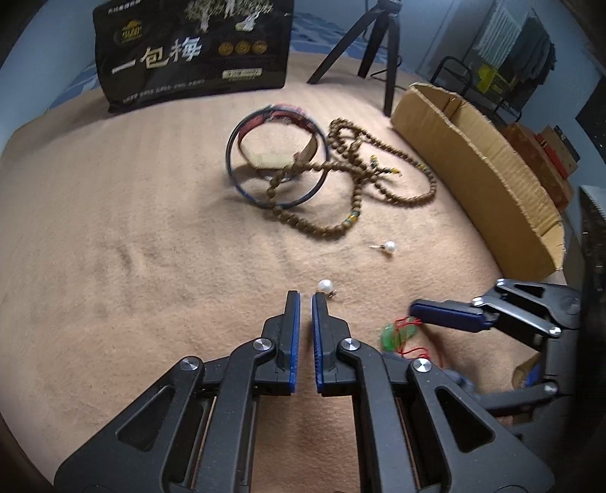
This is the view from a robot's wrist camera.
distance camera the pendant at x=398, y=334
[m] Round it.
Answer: 0.14 metres
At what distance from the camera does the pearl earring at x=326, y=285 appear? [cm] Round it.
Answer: 14 centimetres
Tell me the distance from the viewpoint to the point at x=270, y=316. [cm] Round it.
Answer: 13 centimetres
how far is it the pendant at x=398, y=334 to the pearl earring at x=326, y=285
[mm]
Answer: 59 millimetres
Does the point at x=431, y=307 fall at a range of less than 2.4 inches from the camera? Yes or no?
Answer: no
